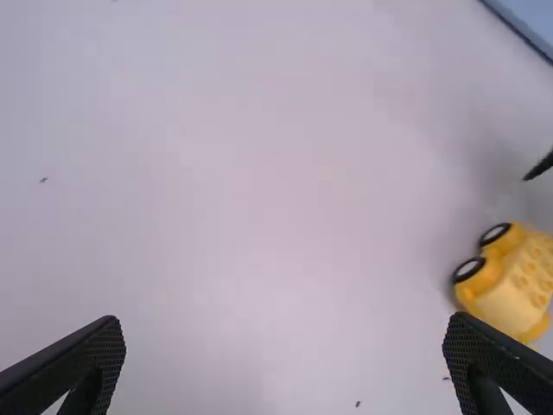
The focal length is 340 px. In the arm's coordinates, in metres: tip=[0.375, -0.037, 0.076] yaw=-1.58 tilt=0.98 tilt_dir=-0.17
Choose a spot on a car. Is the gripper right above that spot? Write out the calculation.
Car: pixel (514, 280)
Going straight down, the gripper lands at: (239, 365)
Offset right in the image: about 0.178 m
Offset up in the image: about 0.051 m
Image right, in the arm's axes = (cos(yaw), sin(yaw)) = (cos(-1.58), sin(-1.58)) = (-0.009, -1.000)
Image up, in the arm's axes = (-sin(yaw), cos(yaw)) = (1.000, -0.009)
Move = offset right * image right + offset up * image up = 0.178 * (-0.009, -1.000) + 0.051 * (1.000, -0.009) = (0.049, -0.178) m
Goal = tip + move = (0.375, -0.037) + (0.049, -0.178) = (0.424, -0.215) m
Distance to move = sqrt(0.049^2 + (-0.178)^2) = 0.185 m
Lined up (within 0.02 m)? 0.185 >= 0.02, so no
